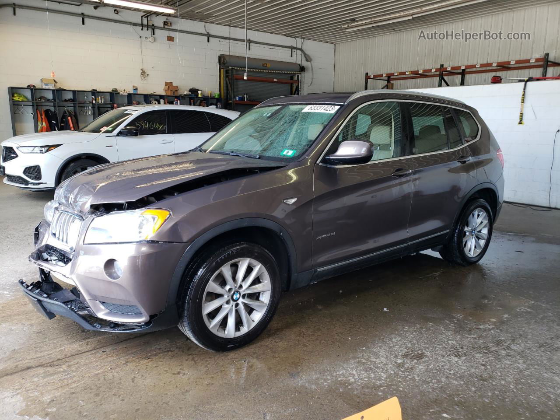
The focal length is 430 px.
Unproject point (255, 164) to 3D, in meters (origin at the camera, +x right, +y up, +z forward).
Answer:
(-0.16, 0.30, 2.82)

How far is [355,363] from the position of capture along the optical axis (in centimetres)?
261

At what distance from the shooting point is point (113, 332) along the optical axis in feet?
8.57

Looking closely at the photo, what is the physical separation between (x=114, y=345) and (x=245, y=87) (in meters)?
13.9

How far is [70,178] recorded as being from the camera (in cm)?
307

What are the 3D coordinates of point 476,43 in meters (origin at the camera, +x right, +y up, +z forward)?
(6.31, 5.36, 13.79)

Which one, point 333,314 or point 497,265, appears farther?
point 497,265

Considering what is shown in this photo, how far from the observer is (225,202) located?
8.11 feet

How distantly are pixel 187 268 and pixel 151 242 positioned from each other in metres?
0.27

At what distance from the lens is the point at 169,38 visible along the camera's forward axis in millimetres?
13844

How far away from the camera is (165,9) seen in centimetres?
1057

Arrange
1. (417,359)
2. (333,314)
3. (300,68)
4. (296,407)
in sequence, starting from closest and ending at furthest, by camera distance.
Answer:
(296,407) < (417,359) < (333,314) < (300,68)

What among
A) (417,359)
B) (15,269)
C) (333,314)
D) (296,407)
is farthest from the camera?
(15,269)

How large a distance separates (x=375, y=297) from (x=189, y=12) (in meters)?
12.5

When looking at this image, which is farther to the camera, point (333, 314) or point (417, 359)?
point (333, 314)

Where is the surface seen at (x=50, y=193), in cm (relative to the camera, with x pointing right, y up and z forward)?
(-446, 32, 835)

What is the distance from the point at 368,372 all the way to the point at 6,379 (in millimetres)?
2055

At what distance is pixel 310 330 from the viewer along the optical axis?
9.86ft

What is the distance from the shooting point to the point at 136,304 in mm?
2281

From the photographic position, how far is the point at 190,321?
2.41 m

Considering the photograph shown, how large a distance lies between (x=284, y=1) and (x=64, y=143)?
783 centimetres

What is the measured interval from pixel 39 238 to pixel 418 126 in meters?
3.02

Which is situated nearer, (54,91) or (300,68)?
(54,91)
